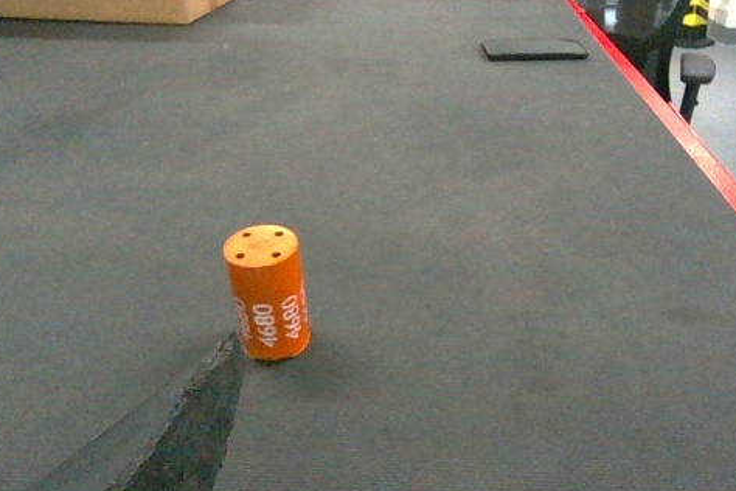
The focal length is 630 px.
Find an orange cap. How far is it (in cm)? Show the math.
Position in the image: (267, 292)
Edges: (257, 226), (278, 361)
Apparent span = sqrt((278 - 257)^2 + (361 - 226)^2) = 137 px
True span: about 8.8 cm
Depth = focal length * true span / apparent span = 630 * 8.8 / 137 = 40.5 cm
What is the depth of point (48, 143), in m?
0.70
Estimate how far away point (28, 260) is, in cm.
50.1
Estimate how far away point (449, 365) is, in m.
0.41
